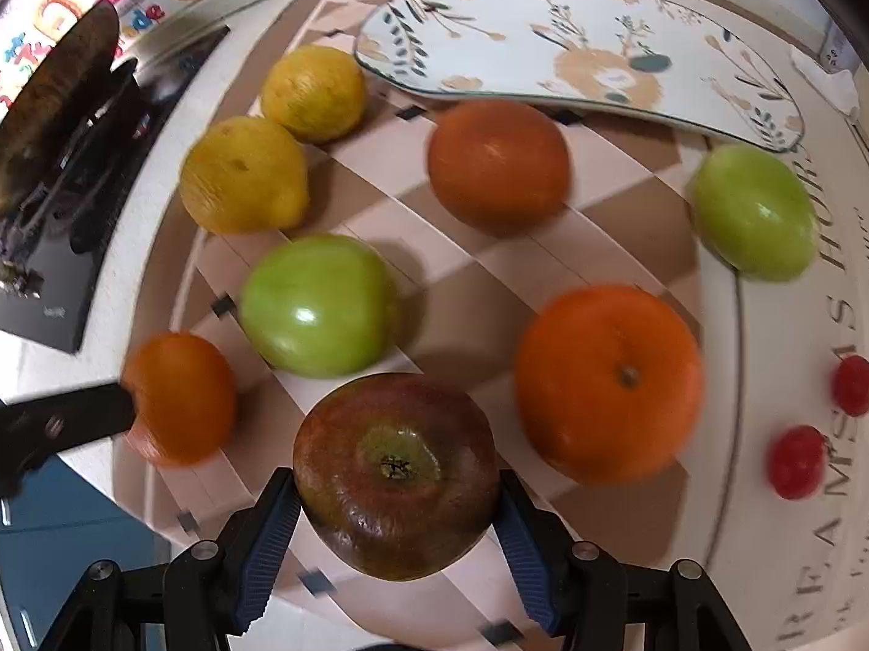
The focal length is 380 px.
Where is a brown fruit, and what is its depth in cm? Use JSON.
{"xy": [394, 455], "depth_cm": 9.3}
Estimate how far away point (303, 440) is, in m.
0.11
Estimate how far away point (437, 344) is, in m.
0.15
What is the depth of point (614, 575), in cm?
6.0
